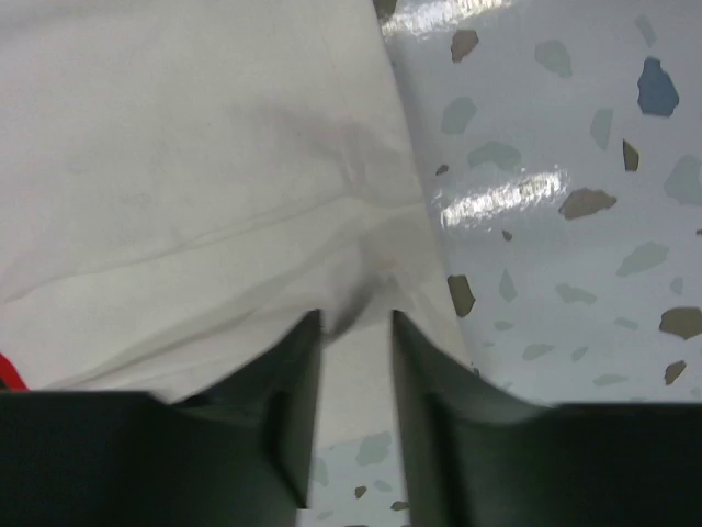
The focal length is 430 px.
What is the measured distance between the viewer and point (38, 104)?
165 millimetres

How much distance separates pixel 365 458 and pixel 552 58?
20.0 cm

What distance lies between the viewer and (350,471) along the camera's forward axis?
231mm

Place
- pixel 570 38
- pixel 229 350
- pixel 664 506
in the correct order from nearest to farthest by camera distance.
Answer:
pixel 664 506 → pixel 570 38 → pixel 229 350

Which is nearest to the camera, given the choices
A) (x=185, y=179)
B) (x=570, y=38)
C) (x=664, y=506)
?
(x=664, y=506)

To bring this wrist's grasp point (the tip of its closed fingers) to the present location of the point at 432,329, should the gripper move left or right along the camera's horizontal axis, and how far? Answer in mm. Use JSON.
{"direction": "right", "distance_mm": 34}

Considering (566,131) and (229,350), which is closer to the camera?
(566,131)

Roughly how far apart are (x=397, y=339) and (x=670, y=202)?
12.3cm

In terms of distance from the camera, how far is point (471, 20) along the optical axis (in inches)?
5.70

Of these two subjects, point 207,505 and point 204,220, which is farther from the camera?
point 204,220

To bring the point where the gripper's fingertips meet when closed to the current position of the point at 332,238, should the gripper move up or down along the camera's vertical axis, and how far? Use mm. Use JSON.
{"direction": "up", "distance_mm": 31}

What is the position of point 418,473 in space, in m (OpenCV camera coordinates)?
(0.012, 0.043, 0.090)

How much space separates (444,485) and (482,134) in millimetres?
131

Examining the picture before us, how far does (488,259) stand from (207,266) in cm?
12.0

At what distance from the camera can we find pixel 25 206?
0.181 meters

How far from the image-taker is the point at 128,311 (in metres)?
0.199

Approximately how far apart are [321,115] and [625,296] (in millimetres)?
146

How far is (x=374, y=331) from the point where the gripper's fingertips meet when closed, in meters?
0.048

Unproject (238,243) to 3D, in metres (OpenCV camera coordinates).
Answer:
(-0.051, -0.011, 0.183)

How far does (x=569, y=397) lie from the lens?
0.203 metres

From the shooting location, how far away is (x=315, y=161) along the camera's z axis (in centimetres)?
16.7

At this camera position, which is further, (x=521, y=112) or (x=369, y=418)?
(x=369, y=418)

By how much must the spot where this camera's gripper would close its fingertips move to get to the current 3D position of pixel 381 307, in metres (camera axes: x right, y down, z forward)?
(0.011, -0.001, 0.041)

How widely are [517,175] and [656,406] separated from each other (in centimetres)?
14.4

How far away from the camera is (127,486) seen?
0.113 feet

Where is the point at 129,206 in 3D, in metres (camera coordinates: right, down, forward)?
(-0.096, -0.026, 0.179)

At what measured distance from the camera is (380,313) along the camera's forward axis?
19.2cm
